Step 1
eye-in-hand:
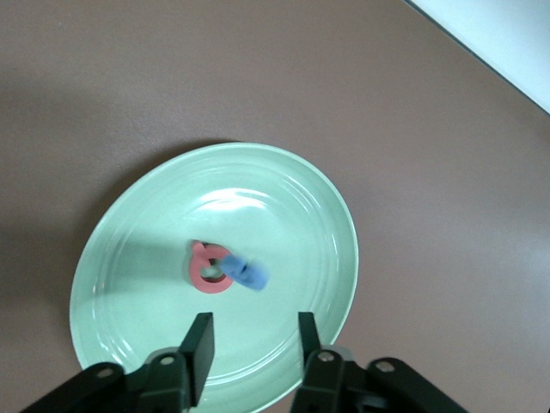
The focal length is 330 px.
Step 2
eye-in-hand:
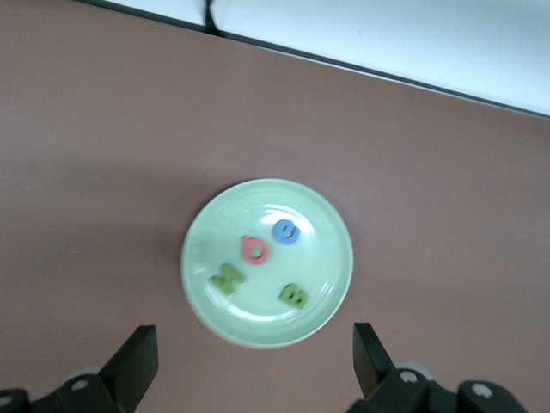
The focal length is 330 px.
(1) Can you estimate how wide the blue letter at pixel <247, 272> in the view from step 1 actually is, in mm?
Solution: approximately 14 mm
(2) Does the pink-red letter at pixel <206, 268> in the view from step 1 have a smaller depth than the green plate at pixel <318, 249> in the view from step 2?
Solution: yes
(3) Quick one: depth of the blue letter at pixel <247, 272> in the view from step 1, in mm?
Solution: approximately 238 mm
